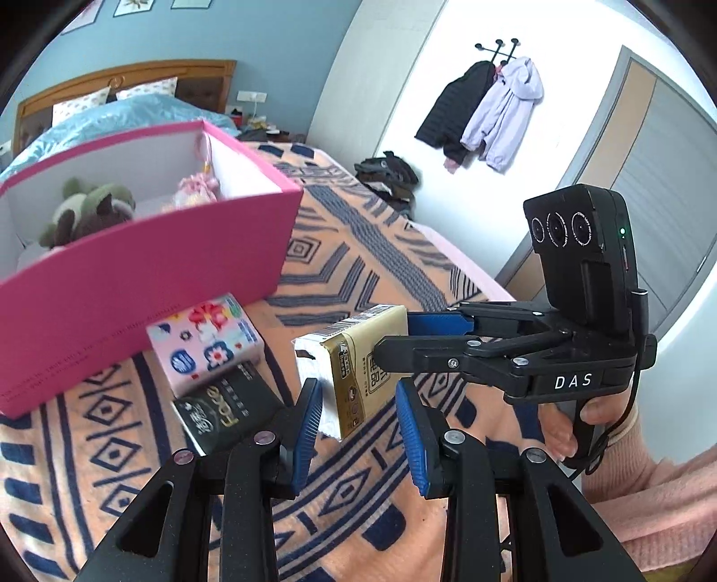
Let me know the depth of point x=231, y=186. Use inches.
roughly 9.5 inches
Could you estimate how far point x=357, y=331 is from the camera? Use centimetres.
roughly 12.7 centimetres
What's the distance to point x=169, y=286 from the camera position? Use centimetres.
roughly 14.5 centimetres
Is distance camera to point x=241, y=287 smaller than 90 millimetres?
no
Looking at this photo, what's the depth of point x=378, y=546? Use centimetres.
roughly 12.9 centimetres
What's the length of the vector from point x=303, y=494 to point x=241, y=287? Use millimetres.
roughly 158 millimetres
